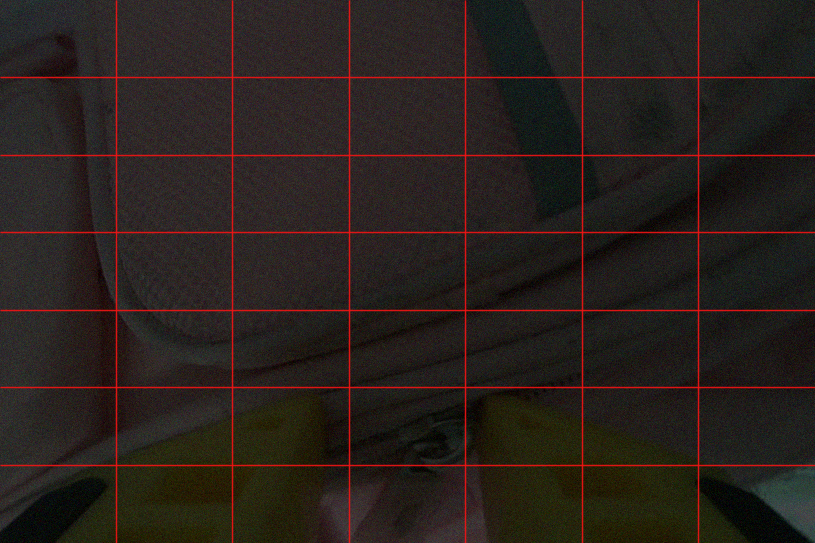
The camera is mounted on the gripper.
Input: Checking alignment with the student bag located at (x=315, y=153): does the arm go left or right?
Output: Left.
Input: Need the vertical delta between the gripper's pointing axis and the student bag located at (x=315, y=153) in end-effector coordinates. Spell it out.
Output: Four centimetres up.
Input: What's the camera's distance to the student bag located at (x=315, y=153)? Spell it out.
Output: Ten centimetres.
